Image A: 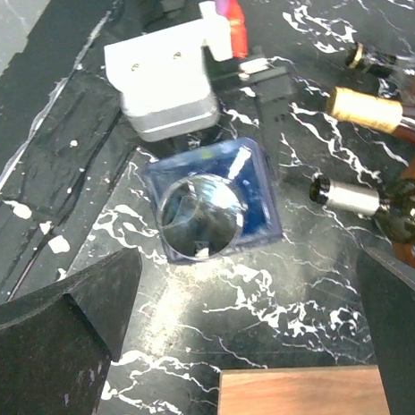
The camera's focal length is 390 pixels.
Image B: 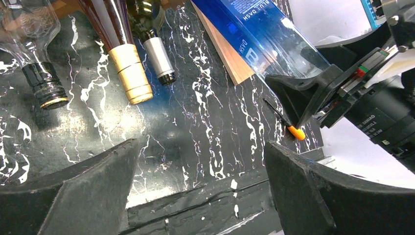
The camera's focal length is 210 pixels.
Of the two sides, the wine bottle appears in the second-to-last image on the right.
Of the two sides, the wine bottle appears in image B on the left.
